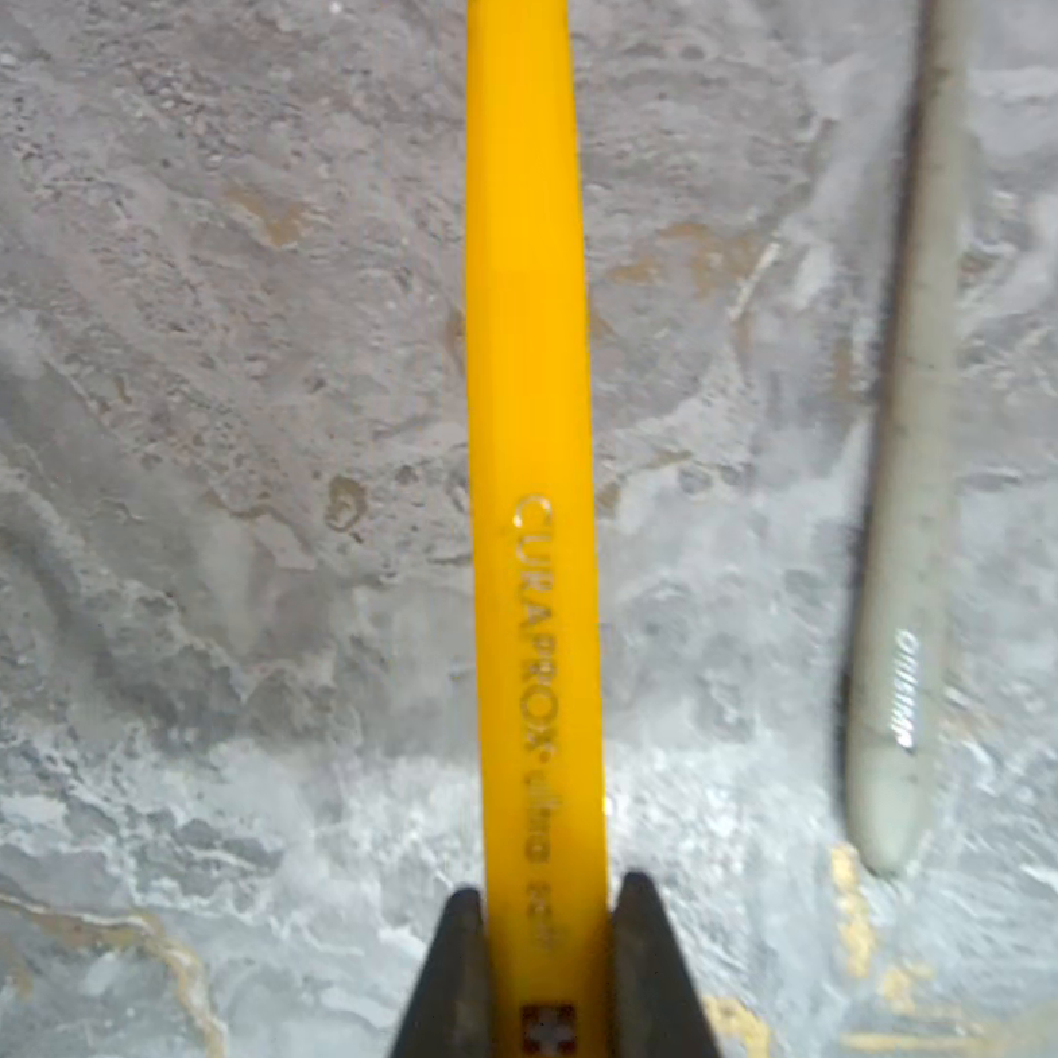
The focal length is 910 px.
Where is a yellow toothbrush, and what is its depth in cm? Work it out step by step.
Pixel: (523, 179)
Opposite edges: (468, 387), (588, 383)
Size in pixels = √((588 - 468)² + (387 - 383)²) = 120 px
Physical size ≈ 1.0 cm
Depth = focal length · physical size / size in pixels = 910 · 1.0 / 120 = 7.6 cm
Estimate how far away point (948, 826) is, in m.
0.17
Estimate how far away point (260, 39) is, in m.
0.15
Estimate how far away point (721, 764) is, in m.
0.16
